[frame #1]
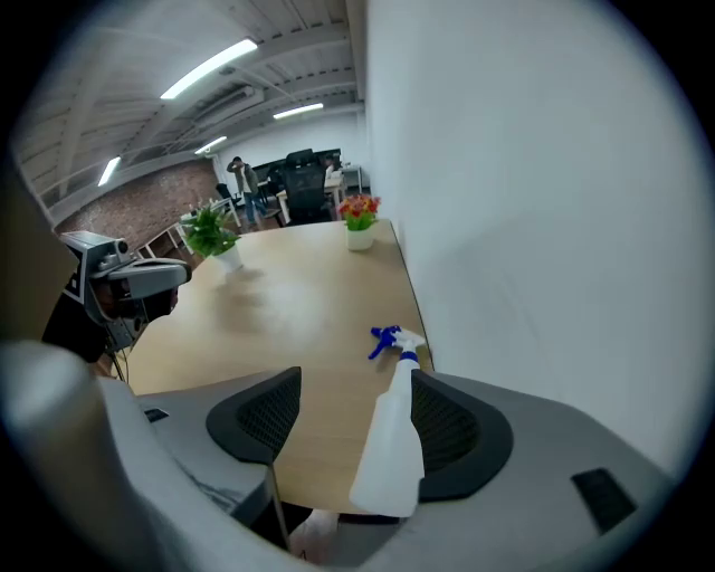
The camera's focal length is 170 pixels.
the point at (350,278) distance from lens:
55 cm
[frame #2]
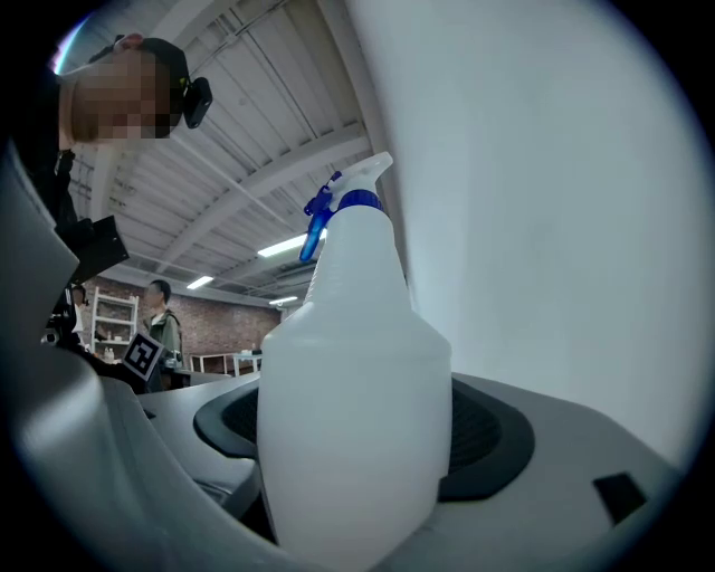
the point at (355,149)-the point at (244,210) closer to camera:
The point at (355,149)
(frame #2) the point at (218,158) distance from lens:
153 cm
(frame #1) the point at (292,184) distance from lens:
185 cm
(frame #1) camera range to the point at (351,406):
28 cm
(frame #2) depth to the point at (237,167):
175 cm
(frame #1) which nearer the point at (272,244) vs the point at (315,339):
The point at (315,339)
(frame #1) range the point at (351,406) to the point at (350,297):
28 cm
